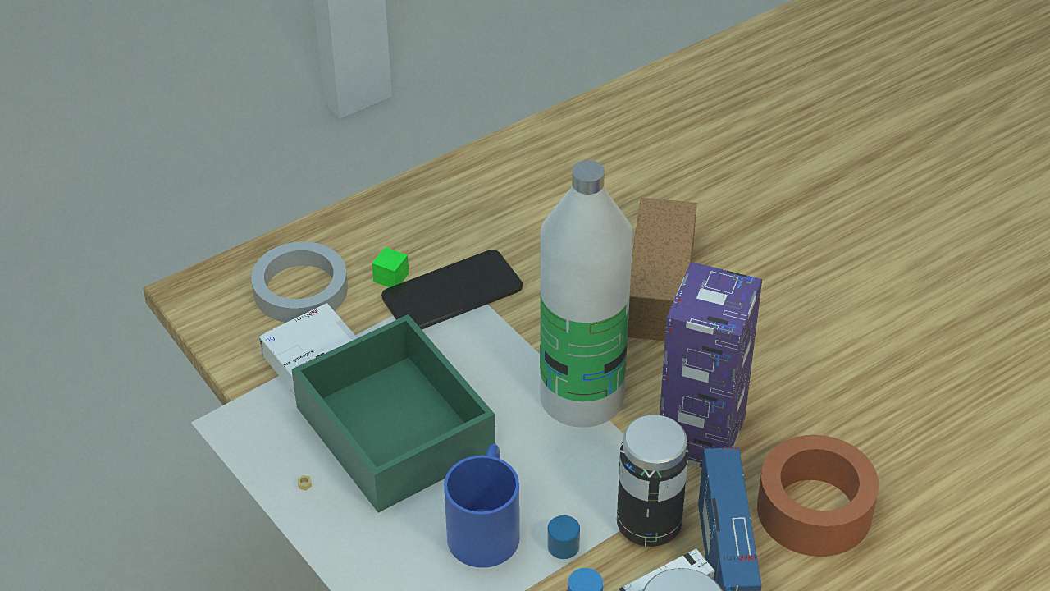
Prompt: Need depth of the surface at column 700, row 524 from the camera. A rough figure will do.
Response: About 1.8 meters from the camera.

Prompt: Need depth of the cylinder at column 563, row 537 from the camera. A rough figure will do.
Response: About 1.7 meters from the camera.

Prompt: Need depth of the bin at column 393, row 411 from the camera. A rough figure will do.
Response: About 1.9 meters from the camera.

